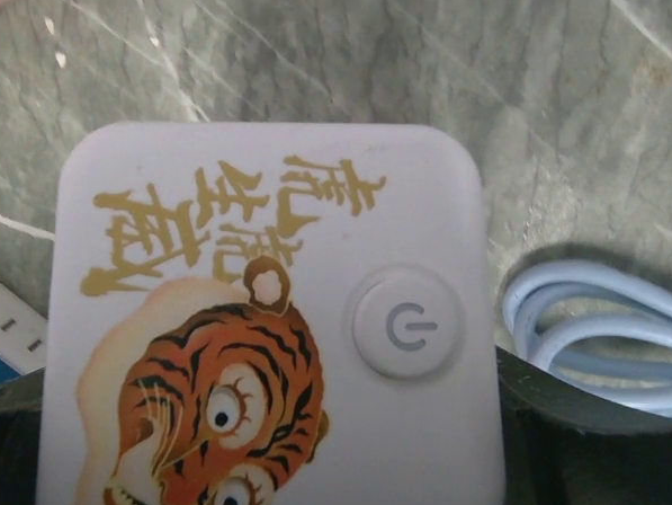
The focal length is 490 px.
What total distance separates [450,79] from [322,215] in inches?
4.14

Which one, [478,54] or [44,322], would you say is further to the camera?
[44,322]

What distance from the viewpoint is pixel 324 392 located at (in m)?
0.07

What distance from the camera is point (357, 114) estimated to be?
6.38 inches

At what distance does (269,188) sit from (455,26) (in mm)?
109

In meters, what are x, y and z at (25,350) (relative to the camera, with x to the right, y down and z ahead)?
(-0.125, 0.039, 0.192)

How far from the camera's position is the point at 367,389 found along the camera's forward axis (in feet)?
0.22

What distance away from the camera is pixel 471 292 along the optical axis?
0.230 feet

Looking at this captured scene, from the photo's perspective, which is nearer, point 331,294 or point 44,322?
point 331,294

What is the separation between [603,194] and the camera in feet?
0.53

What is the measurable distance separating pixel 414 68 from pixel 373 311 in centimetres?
11.1

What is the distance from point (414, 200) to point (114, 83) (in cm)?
14.0

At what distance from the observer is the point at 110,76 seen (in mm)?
166

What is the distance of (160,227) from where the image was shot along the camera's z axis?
68mm

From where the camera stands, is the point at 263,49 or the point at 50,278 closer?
the point at 263,49

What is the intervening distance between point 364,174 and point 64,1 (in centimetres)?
14.7

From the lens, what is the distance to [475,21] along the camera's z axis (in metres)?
0.15

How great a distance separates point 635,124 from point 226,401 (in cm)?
15.3

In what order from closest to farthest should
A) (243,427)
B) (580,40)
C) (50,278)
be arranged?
(243,427), (580,40), (50,278)

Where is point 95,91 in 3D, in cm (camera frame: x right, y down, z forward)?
(-8.5, -5.6, 16.9)

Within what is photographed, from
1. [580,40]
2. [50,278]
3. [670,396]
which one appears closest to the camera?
[580,40]

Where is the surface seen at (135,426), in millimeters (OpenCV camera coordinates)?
(-17, 15, 41)

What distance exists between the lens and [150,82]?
166 millimetres
